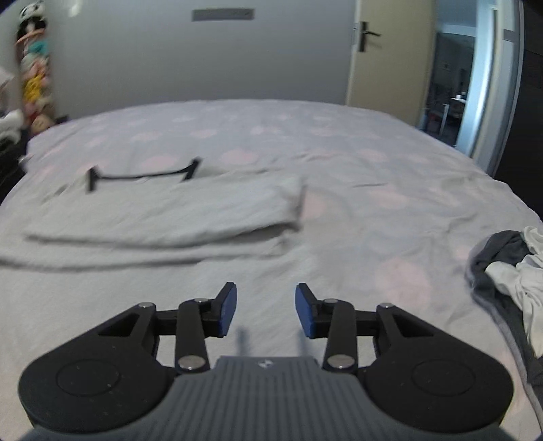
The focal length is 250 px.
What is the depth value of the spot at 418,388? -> about 4.2 centimeters
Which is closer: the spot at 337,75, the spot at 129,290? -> the spot at 129,290
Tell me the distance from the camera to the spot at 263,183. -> about 36.7 centimeters
